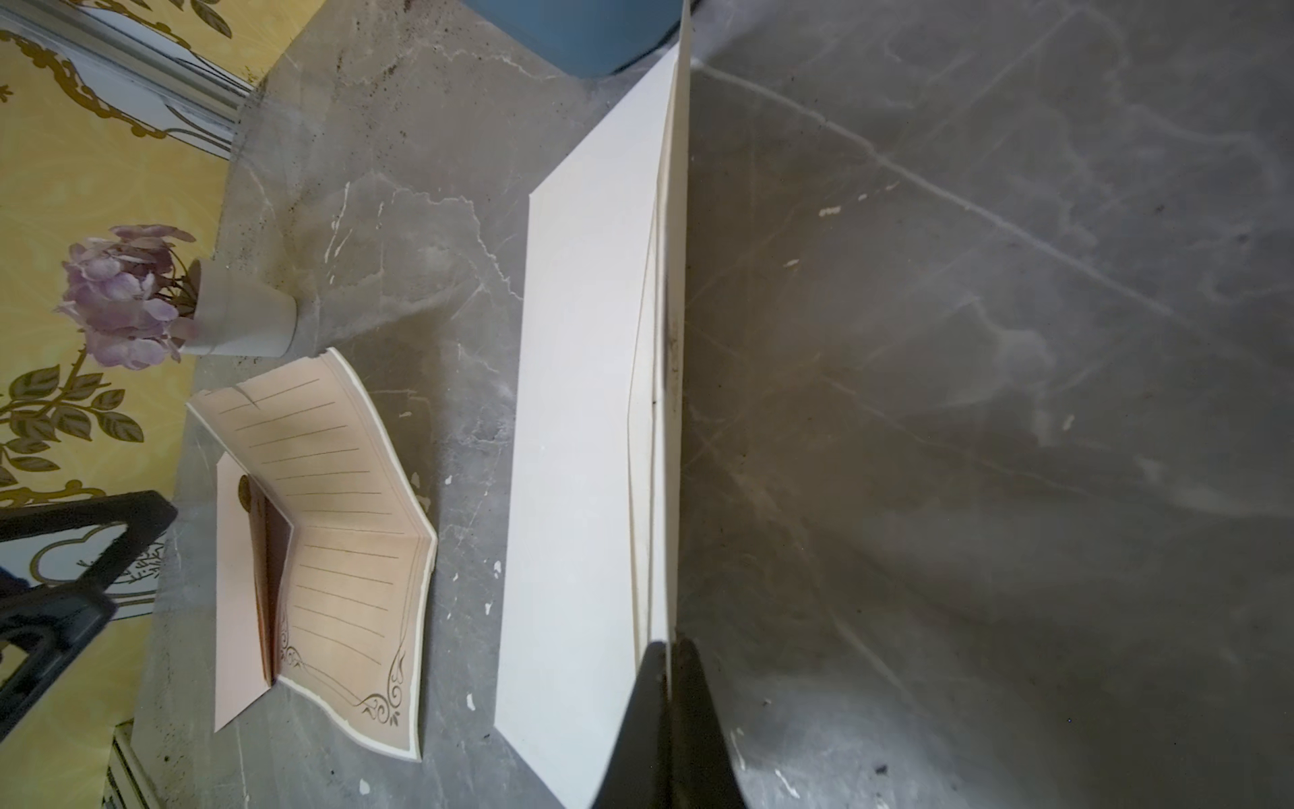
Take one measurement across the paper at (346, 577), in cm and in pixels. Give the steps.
Actual size ≈ 18.8 cm
Opposite edges: (279, 368), (405, 757)
Size in the image = √((405 − 279)² + (757 − 368)²) = 409 px
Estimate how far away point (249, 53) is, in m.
0.54
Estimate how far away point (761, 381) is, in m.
0.14
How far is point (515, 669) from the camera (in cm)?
18.6
